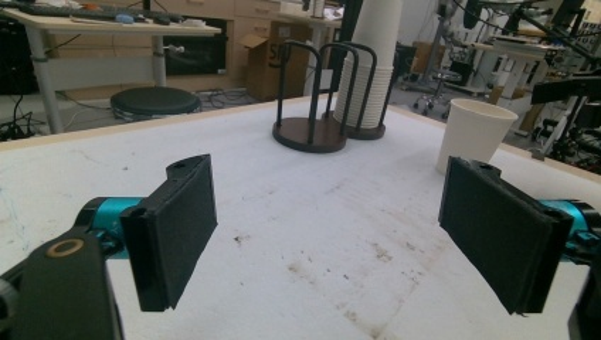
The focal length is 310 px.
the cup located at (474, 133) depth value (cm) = 35.4
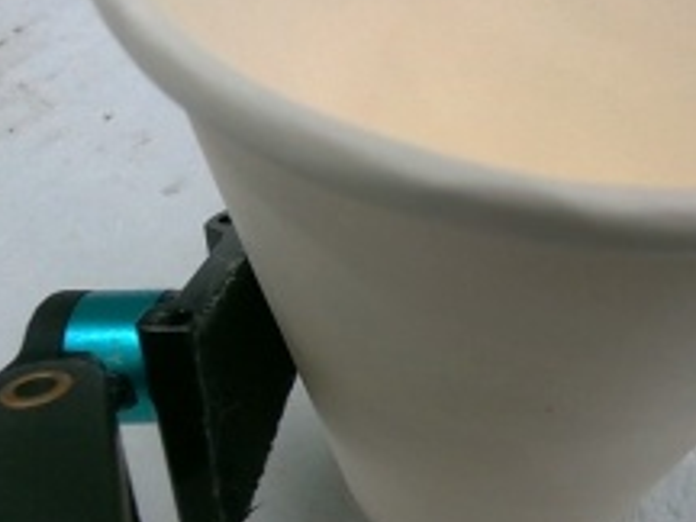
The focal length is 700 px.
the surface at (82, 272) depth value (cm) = 15.0
